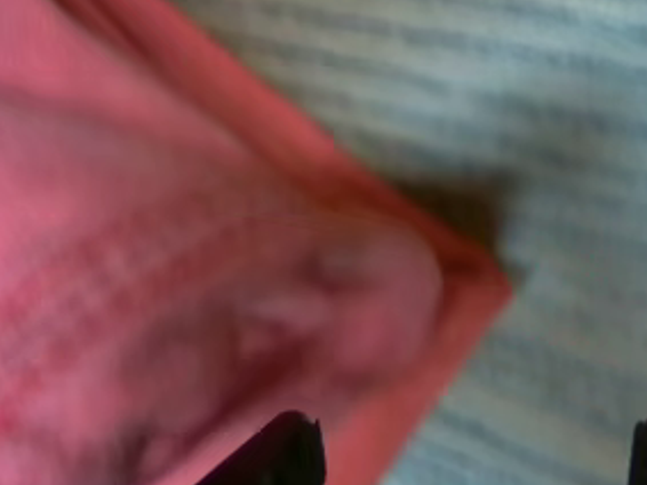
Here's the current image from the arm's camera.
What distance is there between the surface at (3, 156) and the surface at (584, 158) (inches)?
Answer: The distance from the surface at (3, 156) to the surface at (584, 158) is 5 inches.
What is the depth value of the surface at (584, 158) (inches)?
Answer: From the viewpoint of this photo, the surface at (584, 158) is 6 inches away.
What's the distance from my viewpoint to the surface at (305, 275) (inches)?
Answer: From the viewpoint of this photo, the surface at (305, 275) is 6 inches away.
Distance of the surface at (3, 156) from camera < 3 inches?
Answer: No
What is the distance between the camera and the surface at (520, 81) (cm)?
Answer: The z-distance from the camera to the surface at (520, 81) is 14 centimetres.
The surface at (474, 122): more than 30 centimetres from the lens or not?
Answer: No
